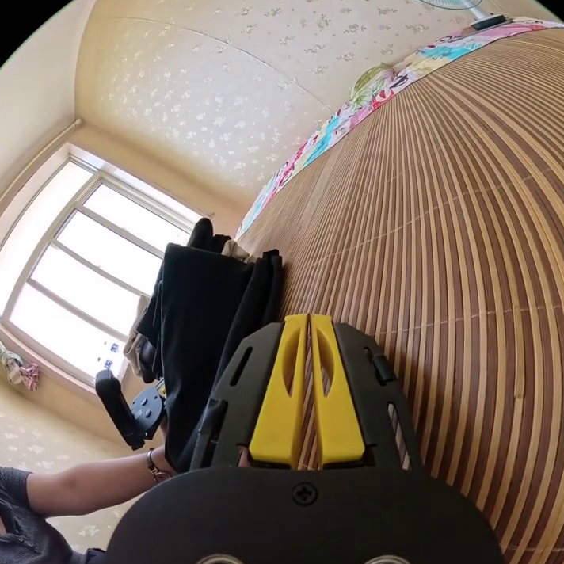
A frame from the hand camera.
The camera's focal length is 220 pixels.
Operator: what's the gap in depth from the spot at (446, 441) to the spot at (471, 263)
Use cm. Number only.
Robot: 4.4
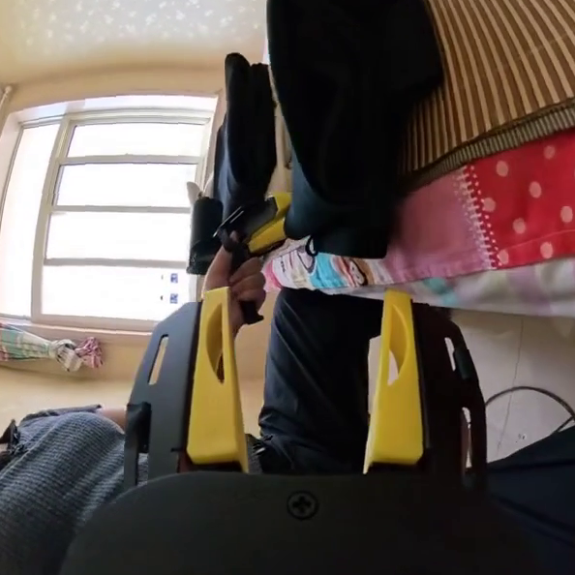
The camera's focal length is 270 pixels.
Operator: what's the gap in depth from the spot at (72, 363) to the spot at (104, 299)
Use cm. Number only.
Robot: 31.5
